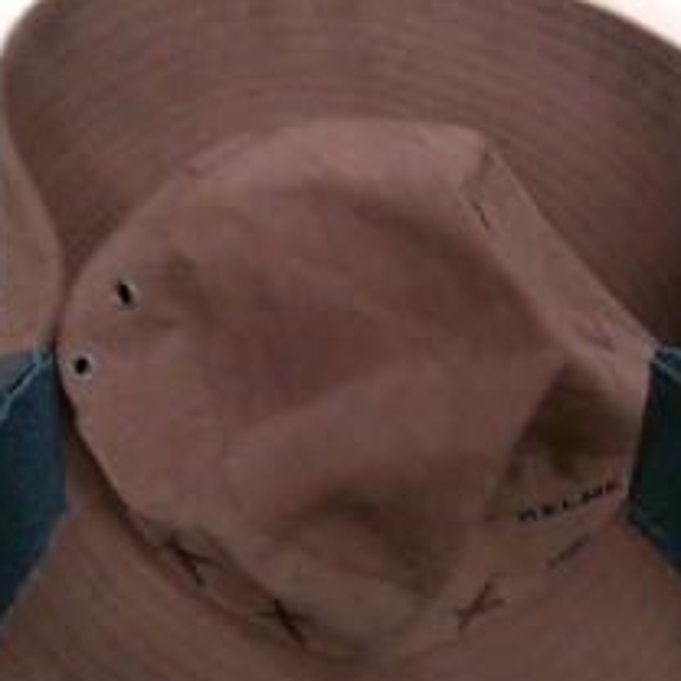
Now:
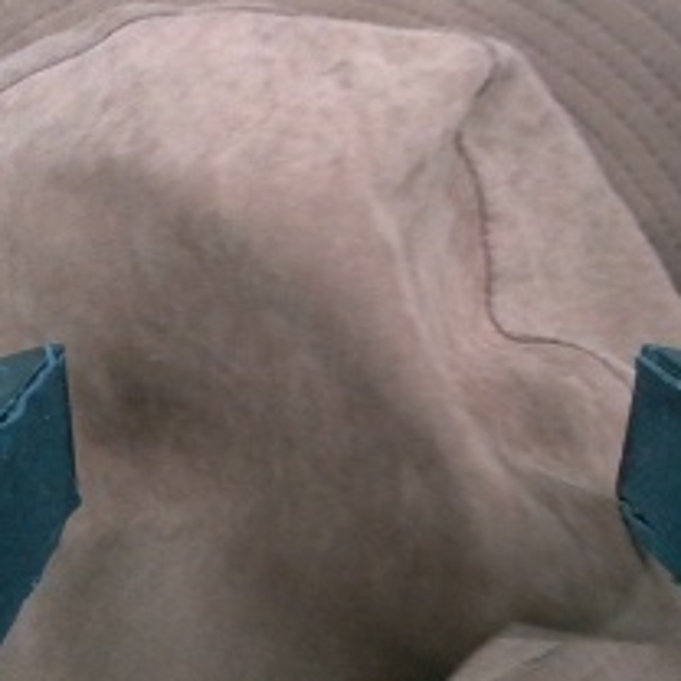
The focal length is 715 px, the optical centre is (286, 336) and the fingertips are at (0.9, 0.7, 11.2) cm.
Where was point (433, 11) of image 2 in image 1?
[434, 120]
